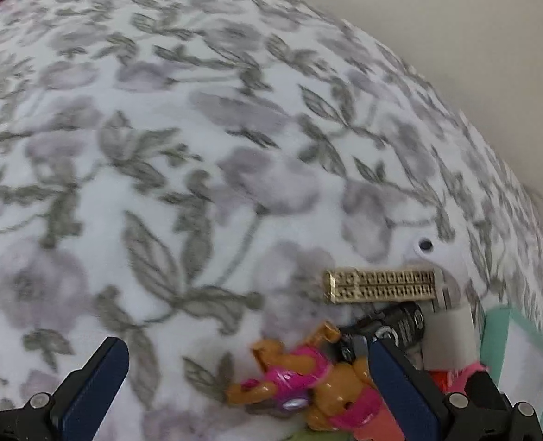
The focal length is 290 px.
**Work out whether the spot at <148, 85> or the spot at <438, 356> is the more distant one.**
the spot at <148, 85>

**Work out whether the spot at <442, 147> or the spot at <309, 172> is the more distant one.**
the spot at <442, 147>

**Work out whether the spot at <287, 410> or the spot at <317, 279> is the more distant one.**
the spot at <317, 279>

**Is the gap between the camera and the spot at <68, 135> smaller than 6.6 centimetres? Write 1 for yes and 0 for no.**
0

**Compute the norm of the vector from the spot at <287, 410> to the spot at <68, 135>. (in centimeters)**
approx. 22.6 centimetres

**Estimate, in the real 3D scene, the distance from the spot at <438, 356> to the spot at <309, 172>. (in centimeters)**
approx. 16.0 centimetres

